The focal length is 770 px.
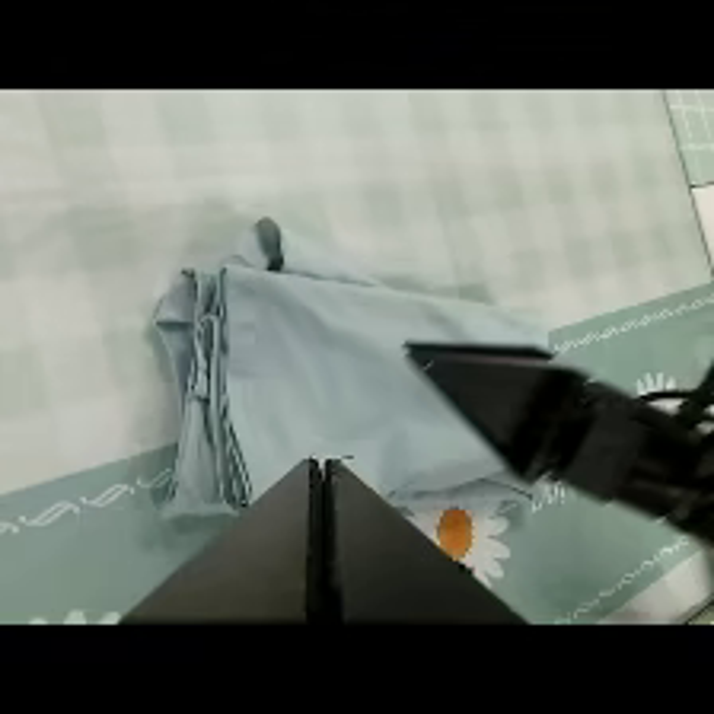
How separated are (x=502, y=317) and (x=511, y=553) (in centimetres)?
19.8

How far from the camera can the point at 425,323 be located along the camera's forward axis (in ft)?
2.00

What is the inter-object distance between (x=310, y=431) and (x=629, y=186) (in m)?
0.48

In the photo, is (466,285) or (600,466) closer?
(600,466)

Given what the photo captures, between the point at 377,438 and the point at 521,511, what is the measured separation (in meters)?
0.16

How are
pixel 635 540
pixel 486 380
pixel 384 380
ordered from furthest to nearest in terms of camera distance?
1. pixel 635 540
2. pixel 384 380
3. pixel 486 380

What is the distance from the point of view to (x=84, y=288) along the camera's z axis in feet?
1.50

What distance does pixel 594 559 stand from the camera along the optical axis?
67.7cm

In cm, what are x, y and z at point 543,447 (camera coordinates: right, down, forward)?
(11.1, 4.2, 40.5)

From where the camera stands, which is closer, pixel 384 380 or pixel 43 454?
pixel 43 454

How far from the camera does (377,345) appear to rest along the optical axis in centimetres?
57.8

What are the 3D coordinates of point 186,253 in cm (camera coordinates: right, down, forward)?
(-9.6, -7.6, 50.0)

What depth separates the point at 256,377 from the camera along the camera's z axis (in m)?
0.52

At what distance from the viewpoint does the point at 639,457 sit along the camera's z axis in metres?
0.40

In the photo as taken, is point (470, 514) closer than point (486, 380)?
No

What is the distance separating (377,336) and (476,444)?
12.6 centimetres

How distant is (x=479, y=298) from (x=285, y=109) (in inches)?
8.76

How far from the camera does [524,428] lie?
40.5cm

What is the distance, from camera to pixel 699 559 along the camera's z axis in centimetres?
76.5

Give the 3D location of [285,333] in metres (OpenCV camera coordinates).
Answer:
(-0.033, -0.025, 0.533)

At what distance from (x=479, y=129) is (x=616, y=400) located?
0.37 metres

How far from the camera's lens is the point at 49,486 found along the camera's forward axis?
429mm

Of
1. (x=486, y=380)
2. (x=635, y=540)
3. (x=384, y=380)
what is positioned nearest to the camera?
(x=486, y=380)
